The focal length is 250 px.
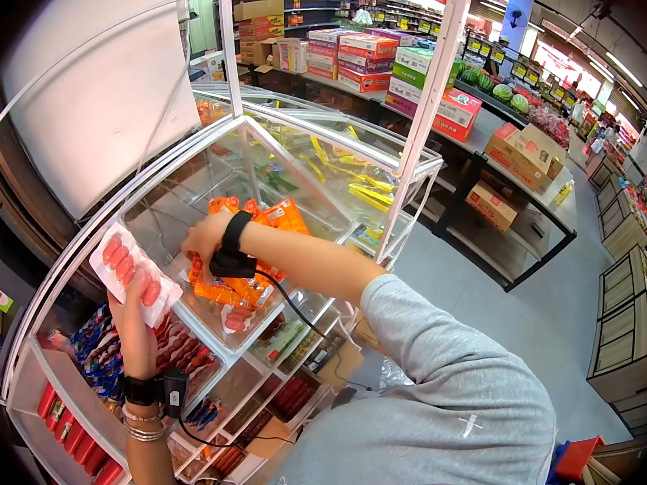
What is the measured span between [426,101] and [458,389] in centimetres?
28.9

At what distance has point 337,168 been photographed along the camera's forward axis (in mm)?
548

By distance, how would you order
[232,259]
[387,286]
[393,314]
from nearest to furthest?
1. [393,314]
2. [387,286]
3. [232,259]

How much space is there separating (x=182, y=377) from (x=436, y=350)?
0.29 metres

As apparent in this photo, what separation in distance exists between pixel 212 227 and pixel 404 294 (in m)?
0.28

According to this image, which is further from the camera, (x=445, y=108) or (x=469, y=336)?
(x=445, y=108)

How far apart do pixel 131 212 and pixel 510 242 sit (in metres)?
2.20

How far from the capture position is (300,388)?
911 mm

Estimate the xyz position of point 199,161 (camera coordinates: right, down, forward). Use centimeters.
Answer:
(-28.8, -18.7, 50.2)

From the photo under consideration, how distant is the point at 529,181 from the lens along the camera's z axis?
1.00m

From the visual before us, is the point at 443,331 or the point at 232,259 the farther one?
the point at 232,259

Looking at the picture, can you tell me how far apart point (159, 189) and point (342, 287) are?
452mm

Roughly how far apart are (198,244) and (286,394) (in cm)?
84.0

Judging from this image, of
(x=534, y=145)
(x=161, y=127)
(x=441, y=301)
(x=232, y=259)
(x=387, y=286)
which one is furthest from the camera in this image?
(x=441, y=301)

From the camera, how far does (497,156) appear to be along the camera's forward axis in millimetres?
1089

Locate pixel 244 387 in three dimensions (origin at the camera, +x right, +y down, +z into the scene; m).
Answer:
(-0.228, 0.404, 0.588)

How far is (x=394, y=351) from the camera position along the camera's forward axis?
0.26 meters

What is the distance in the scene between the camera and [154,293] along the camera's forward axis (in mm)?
245

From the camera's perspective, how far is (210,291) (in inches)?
15.54

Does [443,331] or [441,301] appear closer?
[443,331]

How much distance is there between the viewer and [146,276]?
0.769 feet

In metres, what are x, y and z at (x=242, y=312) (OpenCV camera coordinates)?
(-0.143, 0.120, 0.407)

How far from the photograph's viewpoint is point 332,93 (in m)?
1.74
